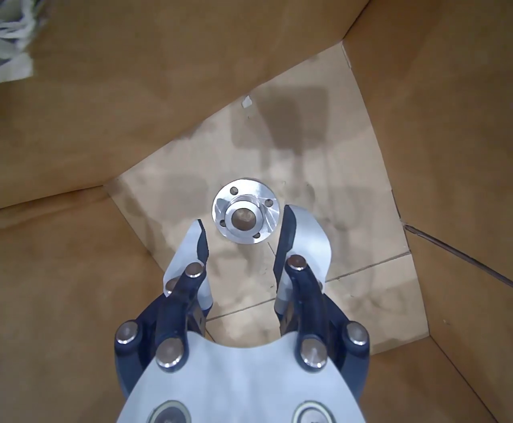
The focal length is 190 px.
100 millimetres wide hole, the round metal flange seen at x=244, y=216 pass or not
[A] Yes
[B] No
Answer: A
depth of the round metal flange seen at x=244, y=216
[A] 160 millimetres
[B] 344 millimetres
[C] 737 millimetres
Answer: A
